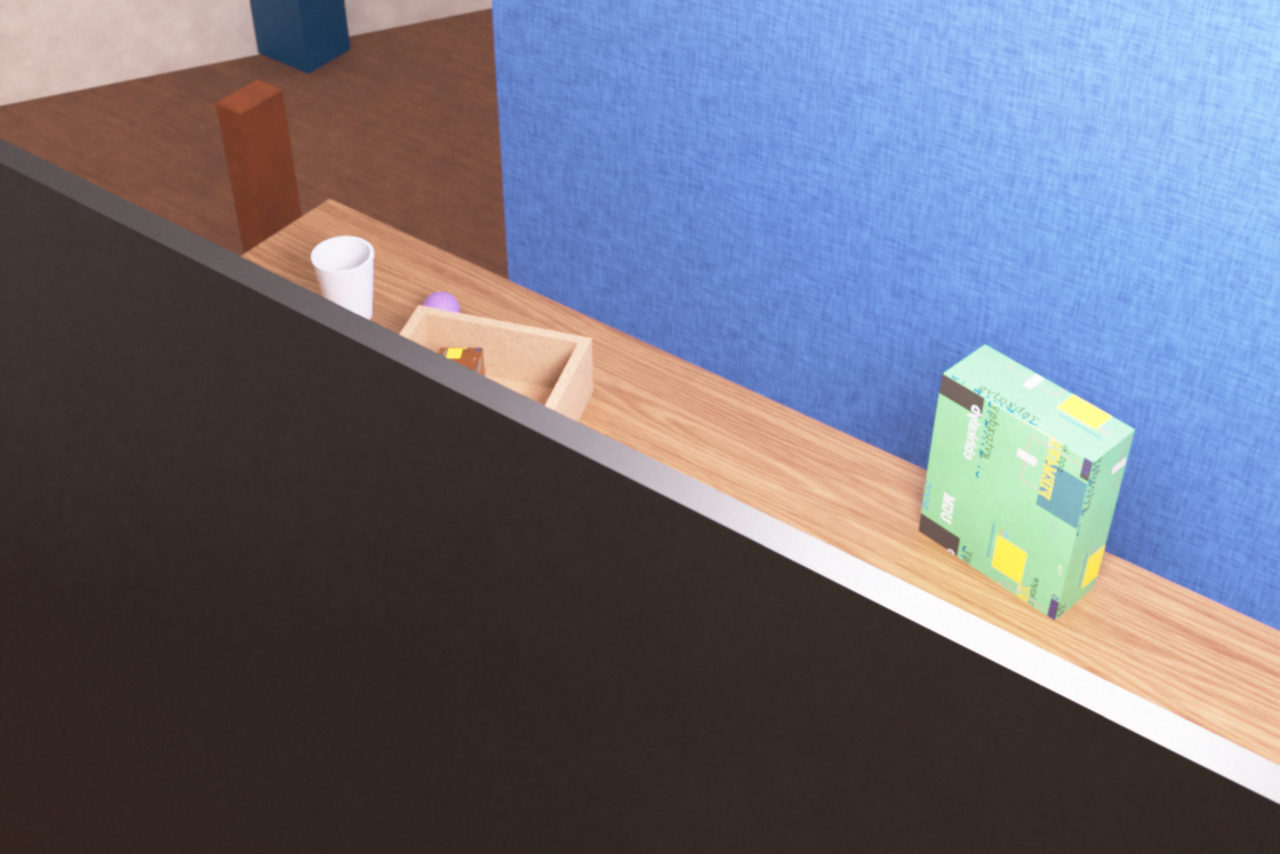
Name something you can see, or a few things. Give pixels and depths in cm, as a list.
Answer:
- box (1022, 480): 157.5 cm

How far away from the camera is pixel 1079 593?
1.643 meters

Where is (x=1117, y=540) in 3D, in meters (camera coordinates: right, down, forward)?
(0.601, 0.143, 2.155)

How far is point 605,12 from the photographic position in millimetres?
2190

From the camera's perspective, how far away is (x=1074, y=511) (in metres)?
1.543

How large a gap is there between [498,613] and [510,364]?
2.670ft

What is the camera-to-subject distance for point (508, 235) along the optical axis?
255.3cm

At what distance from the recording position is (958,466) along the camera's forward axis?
1.632 metres

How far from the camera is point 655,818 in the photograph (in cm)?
111.4

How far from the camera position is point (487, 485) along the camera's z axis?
1.018m

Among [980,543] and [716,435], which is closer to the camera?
[980,543]

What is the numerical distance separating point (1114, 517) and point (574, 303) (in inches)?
33.68

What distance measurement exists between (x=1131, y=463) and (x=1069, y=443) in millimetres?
600

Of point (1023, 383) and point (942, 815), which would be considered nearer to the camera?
point (942, 815)

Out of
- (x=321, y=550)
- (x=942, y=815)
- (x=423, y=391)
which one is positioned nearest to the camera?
(x=942, y=815)

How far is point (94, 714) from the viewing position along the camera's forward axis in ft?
5.437

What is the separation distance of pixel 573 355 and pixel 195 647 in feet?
1.838

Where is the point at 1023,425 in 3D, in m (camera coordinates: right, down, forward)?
(0.345, -0.001, 1.540)
